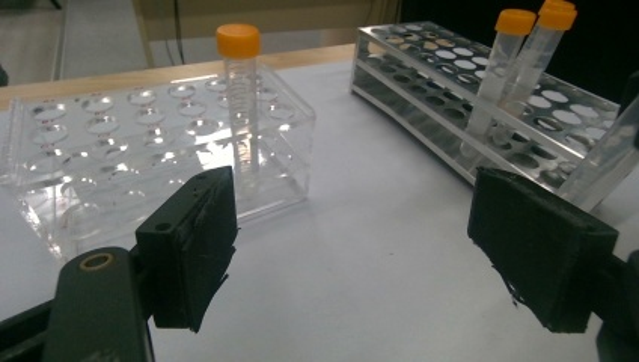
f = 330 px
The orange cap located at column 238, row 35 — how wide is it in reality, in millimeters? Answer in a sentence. A grasp on the orange cap located at column 238, row 35 requires a jaw opening of about 19 mm.
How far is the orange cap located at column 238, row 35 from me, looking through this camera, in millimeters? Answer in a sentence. Along the camera's viewing axis, the orange cap located at column 238, row 35 is 154 mm out.
